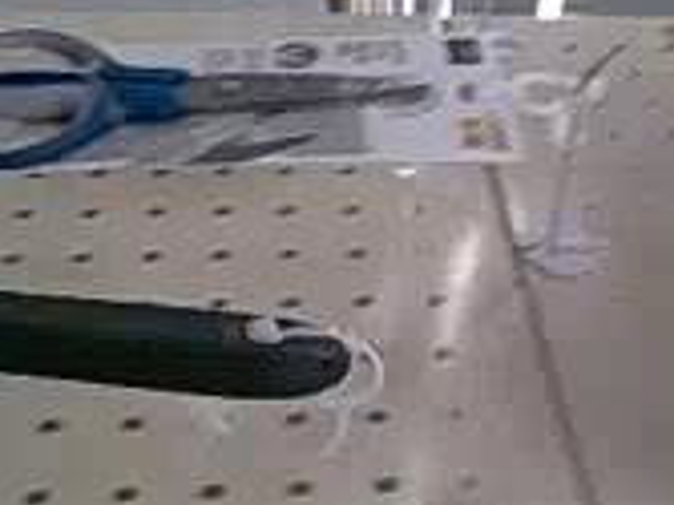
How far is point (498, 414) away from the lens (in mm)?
318

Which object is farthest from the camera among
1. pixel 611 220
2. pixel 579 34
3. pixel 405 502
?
pixel 579 34

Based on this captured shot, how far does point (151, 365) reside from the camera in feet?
0.370

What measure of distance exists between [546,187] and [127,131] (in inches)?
8.16

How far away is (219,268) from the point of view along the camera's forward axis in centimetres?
36.8

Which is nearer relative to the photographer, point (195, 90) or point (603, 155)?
point (195, 90)

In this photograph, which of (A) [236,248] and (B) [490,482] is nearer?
(B) [490,482]

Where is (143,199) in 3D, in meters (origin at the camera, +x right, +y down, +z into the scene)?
(-0.087, -0.023, 0.398)

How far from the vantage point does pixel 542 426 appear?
315 millimetres

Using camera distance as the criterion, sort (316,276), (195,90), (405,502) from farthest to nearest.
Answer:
(316,276) > (195,90) > (405,502)

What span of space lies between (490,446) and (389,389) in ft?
0.140

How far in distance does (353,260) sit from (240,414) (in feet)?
0.303

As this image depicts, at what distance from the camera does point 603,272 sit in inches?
14.78

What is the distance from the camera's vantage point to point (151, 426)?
30.7 cm

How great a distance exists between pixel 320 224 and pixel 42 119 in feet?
0.436

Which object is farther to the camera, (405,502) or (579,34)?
(579,34)

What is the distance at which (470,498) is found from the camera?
0.954 feet

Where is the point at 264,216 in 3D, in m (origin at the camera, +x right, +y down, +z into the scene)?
(-0.032, -0.016, 0.394)

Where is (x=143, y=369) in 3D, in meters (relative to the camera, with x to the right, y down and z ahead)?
(-0.025, 0.015, 0.113)

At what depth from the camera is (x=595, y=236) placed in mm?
393

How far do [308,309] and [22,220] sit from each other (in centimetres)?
13.6

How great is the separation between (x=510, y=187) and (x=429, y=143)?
0.129 meters

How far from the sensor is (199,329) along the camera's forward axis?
11.3 cm
